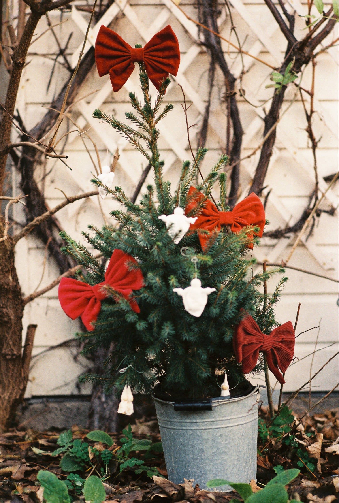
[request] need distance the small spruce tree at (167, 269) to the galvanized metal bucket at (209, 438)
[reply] ~0.45m
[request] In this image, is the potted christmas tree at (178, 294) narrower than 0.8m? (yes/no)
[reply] Yes
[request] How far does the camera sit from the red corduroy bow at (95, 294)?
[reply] ~1.63m
